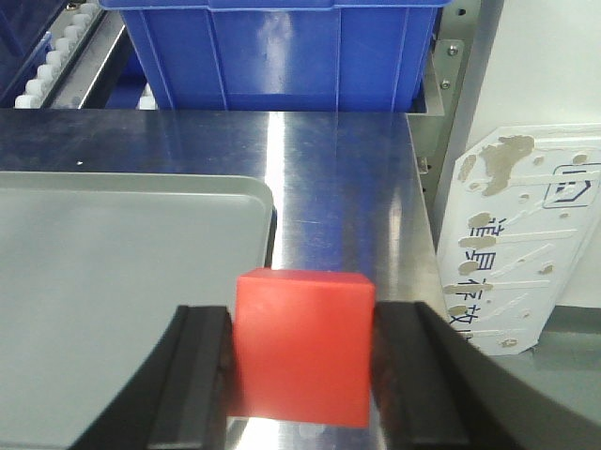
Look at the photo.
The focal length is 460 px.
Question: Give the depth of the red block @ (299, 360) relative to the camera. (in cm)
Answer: Looks like 10.6 cm.

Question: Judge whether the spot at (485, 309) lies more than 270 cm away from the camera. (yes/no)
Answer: No

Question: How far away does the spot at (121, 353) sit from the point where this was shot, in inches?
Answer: Depth: 12.6 in.

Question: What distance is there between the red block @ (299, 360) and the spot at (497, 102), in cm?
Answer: Approximately 77.8 cm.

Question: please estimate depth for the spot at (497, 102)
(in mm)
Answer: 779 mm or so.

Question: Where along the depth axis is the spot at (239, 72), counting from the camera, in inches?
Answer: Somewhere near 21.2 in.

